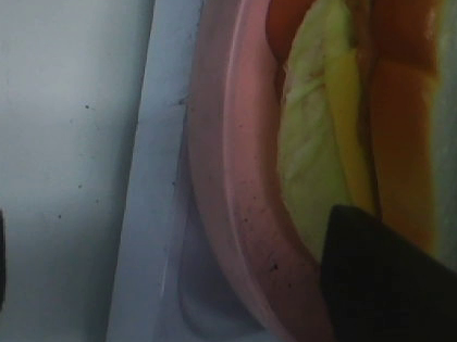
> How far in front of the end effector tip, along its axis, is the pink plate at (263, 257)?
~2.5 inches
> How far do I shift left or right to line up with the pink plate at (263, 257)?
right: 1.5 inches
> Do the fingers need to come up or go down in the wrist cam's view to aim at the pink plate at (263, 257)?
down
